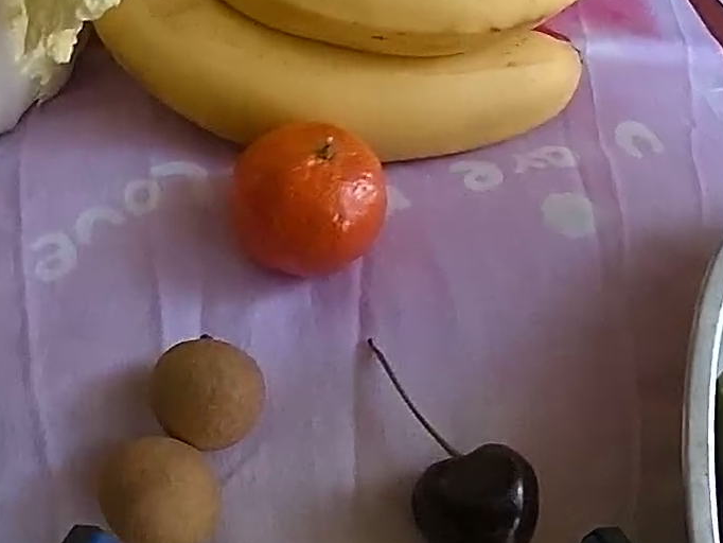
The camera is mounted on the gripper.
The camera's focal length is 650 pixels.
### In a top-to-bottom list of what's in the photo, would the tangerine seen at (306,188) be placed after the small round brown fruit seen at (207,384)?
no

### If you scanned the image starting at its left edge, which would you reach last, the tangerine seen at (306,188) or the dark cherry seen at (472,504)?
the dark cherry

### Which direction, left or right in the image, do you nudge the tangerine seen at (306,188) to move it farther from the dark cherry seen at (472,504)?
left

